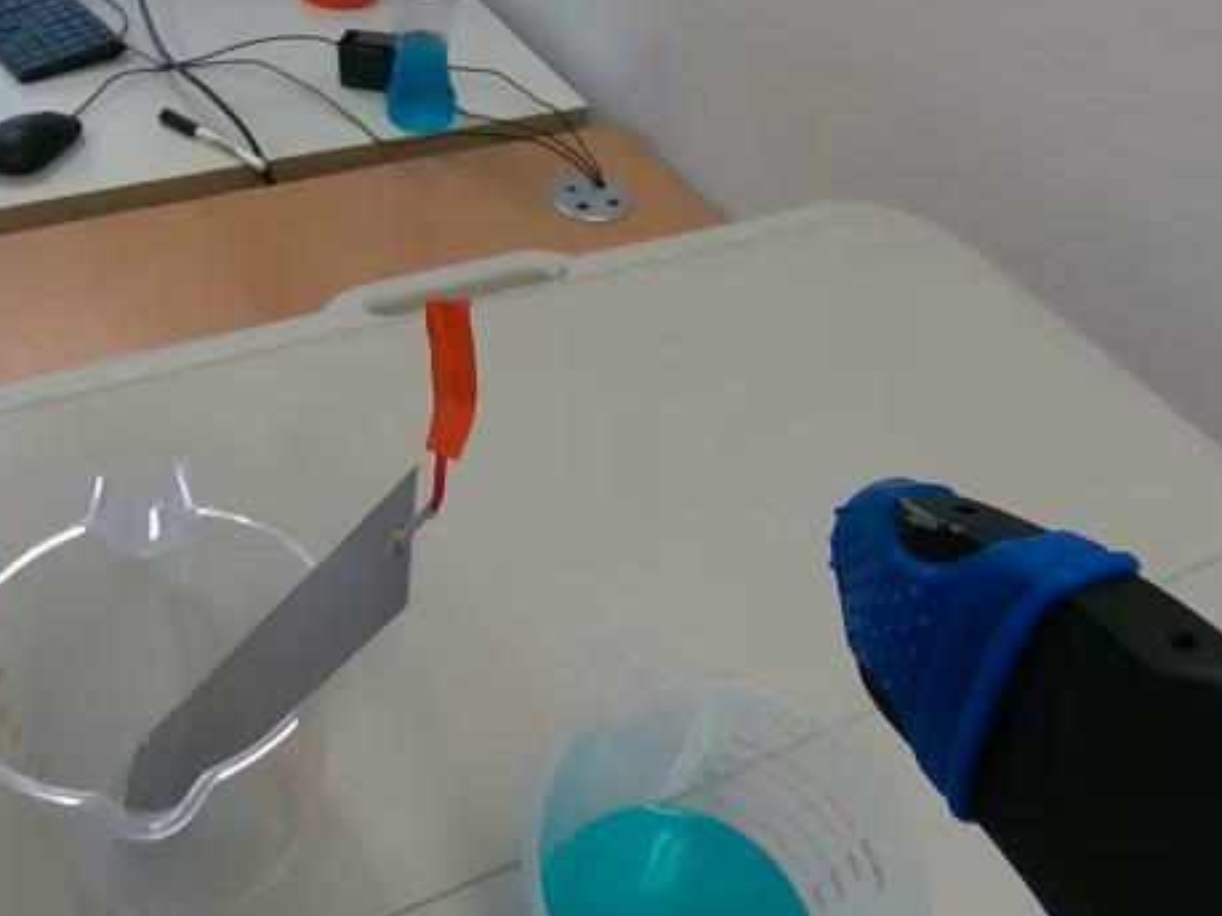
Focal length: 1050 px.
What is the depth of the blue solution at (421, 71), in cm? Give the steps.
Real size ≈ 8.7 cm
Opposite edges: (421, 33), (421, 131)
Apparent size = 131 - 33 = 98 px
Depth = focal length * real size / apparent size = 1050 * 8.7 / 98 = 93.2 cm
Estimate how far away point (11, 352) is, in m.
0.756
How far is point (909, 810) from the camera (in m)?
0.335
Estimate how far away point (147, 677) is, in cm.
33.7
